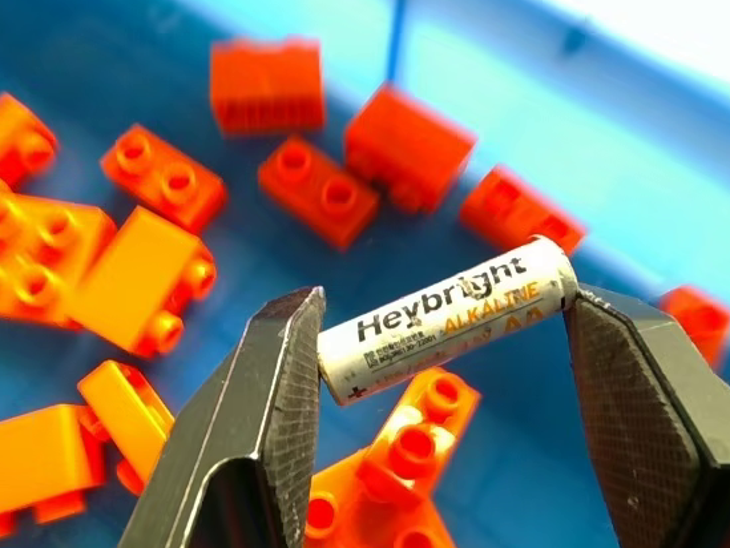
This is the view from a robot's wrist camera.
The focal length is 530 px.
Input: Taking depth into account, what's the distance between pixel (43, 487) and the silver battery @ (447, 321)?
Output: Roughly 3.8 inches in a straight line.
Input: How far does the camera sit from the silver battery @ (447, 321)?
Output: About 3.7 inches from the camera.
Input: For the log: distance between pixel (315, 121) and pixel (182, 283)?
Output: roughly 2.4 inches
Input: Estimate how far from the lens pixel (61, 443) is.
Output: About 4.6 inches from the camera.
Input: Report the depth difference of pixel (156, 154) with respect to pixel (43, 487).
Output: Just about 1.3 inches.
